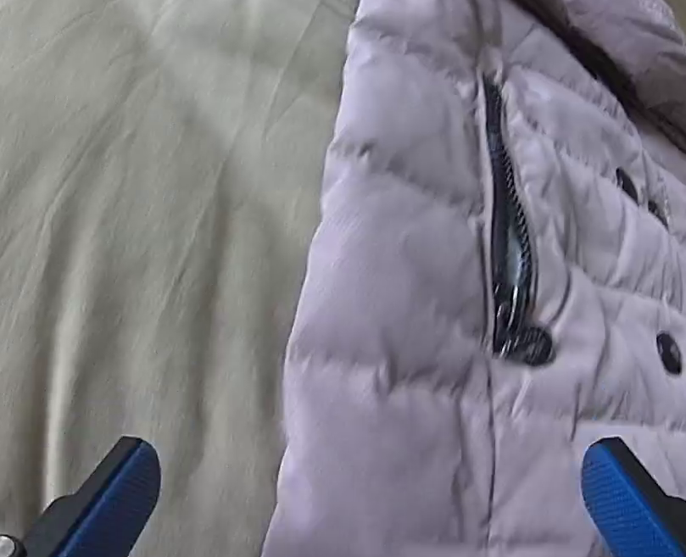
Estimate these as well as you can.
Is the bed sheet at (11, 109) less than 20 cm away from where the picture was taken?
Yes.
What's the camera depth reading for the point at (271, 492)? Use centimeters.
14.1
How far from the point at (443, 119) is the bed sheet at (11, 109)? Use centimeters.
15.8
